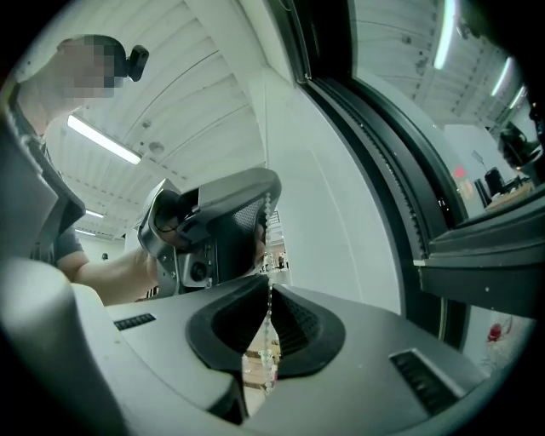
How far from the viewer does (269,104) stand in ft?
1.565

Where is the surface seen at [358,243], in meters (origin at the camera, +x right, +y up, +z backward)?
(0.201, -0.059, -0.251)

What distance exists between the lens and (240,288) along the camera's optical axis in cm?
8.3

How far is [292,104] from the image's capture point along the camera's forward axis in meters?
0.427

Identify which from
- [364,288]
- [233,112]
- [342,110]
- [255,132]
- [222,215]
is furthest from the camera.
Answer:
[255,132]

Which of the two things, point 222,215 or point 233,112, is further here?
point 233,112

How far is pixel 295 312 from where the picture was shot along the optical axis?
0.072 metres

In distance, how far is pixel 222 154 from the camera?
1764 millimetres

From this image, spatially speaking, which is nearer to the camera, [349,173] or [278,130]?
[349,173]

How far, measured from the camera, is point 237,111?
3.900 ft

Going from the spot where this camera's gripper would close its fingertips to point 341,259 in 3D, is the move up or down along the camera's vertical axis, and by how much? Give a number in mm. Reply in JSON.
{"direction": "down", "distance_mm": 41}

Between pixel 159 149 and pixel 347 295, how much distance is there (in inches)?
72.49

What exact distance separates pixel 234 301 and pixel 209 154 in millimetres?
2106

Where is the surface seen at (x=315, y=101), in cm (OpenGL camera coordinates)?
(17.5, 44.0, -37.3)

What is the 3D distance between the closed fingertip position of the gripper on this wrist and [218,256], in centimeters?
5.3

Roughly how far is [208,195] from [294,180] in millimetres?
274

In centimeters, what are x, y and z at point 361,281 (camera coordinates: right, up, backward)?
(20.3, -14.1, -23.0)

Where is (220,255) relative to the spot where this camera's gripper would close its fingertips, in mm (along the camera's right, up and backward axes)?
(-46, 12, -22)

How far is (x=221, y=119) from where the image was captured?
1.249 metres

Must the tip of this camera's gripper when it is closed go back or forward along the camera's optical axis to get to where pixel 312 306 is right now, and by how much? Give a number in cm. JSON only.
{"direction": "back", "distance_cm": 4.0}

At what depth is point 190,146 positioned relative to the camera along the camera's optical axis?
1.485 metres

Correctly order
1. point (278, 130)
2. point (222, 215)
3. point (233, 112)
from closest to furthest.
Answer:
point (222, 215) < point (278, 130) < point (233, 112)

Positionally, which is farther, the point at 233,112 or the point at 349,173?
the point at 233,112

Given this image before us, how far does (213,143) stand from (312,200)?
5.919ft

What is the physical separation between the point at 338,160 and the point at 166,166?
7.890 ft

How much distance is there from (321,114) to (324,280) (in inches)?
20.57

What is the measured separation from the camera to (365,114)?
251 mm
